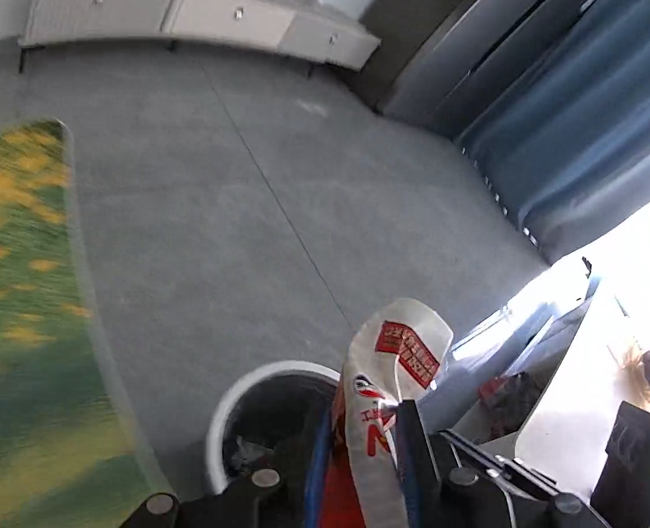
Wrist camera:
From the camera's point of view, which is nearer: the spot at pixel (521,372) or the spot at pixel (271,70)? the spot at pixel (521,372)
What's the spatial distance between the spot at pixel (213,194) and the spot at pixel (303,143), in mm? around 518 mm
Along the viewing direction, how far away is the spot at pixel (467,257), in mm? around 1425 mm
